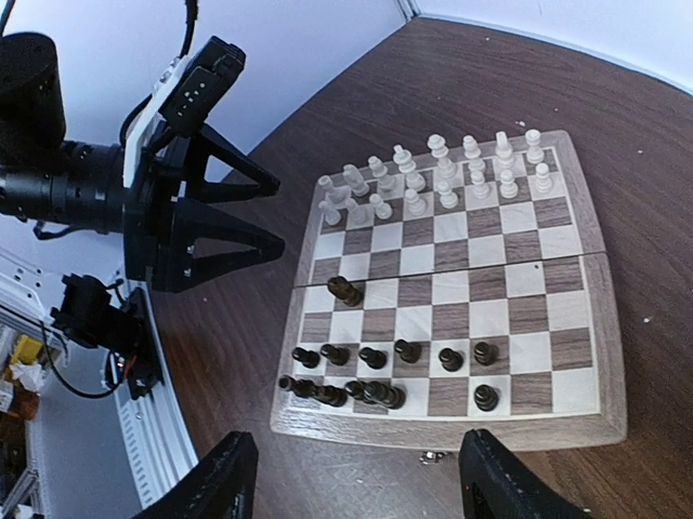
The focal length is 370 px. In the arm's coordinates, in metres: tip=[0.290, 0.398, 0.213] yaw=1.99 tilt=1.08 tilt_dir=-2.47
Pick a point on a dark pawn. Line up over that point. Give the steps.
Dark pawn: at (376, 359)
Where the gripper would land: (470, 461)
Error right in the image ≈ -0.057 m
Error up in the image ≈ 0.084 m
Image right, in the arm's axes = (cos(yaw), sin(yaw)) = (cos(1.99), sin(1.99)) = (-0.407, 0.913)
Image up, in the arm's axes = (-sin(yaw), cos(yaw)) = (-0.913, -0.407)
Move = error right · image right + error up · image up = -0.057 · (-0.407, 0.913) + 0.084 · (-0.913, -0.407) = (-0.053, -0.086) m
Target = tip + move = (0.290, 0.398) + (-0.053, -0.086) = (0.237, 0.312) m
Distance to move = √((-0.053)² + (-0.086)²) = 0.101 m
Lined up before the move (within 0.02 m)? 0.101 ≥ 0.02, so no
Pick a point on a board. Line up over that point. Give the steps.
Board: at (509, 273)
Where the gripper would land: (470, 461)
Error right in the image ≈ 0.056 m
Error up in the image ≈ 0.136 m
Image right, in the arm's axes = (cos(yaw), sin(yaw)) = (cos(1.99), sin(1.99)) = (-0.407, 0.913)
Image up, in the arm's axes = (-sin(yaw), cos(yaw)) = (-0.913, -0.407)
Move = error right · image right + error up · image up = 0.056 · (-0.407, 0.913) + 0.136 · (-0.913, -0.407) = (-0.147, -0.004) m
Target = tip + move = (0.290, 0.398) + (-0.147, -0.004) = (0.143, 0.394) m
Distance to move = √((-0.147)² + (-0.004)²) = 0.147 m
Lined up before the move (within 0.02 m)? 0.147 ≥ 0.02, so no
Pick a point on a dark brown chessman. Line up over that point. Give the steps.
Dark brown chessman: at (340, 287)
Where the gripper would land: (470, 461)
Error right in the image ≈ -0.086 m
Error up in the image ≈ 0.154 m
Image right, in the arm's axes = (cos(yaw), sin(yaw)) = (cos(1.99), sin(1.99)) = (-0.407, 0.913)
Image up, in the arm's axes = (-sin(yaw), cos(yaw)) = (-0.913, -0.407)
Move = error right · image right + error up · image up = -0.086 · (-0.407, 0.913) + 0.154 · (-0.913, -0.407) = (-0.106, -0.141) m
Target = tip + move = (0.290, 0.398) + (-0.106, -0.141) = (0.184, 0.257) m
Distance to move = √((-0.106)² + (-0.141)²) = 0.176 m
Lined up before the move (within 0.02 m)? 0.176 ≥ 0.02, so no
